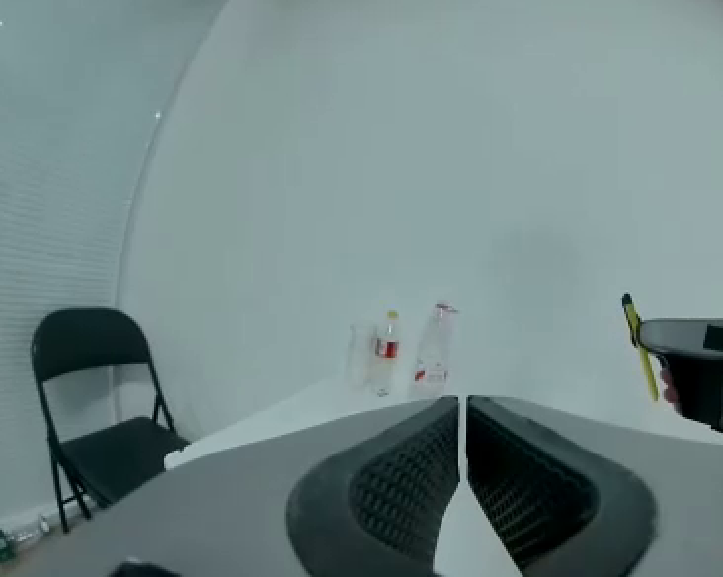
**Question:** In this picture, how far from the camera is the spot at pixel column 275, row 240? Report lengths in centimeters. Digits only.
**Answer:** 107.9

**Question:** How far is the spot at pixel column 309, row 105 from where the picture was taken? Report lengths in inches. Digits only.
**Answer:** 42.3

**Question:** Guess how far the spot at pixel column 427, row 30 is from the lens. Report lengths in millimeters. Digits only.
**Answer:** 895

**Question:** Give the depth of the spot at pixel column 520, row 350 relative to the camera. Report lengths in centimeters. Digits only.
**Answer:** 74.5

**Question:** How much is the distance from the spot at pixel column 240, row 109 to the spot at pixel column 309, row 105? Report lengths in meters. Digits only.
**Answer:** 0.385

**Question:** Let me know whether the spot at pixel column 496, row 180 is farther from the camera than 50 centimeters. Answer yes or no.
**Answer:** yes

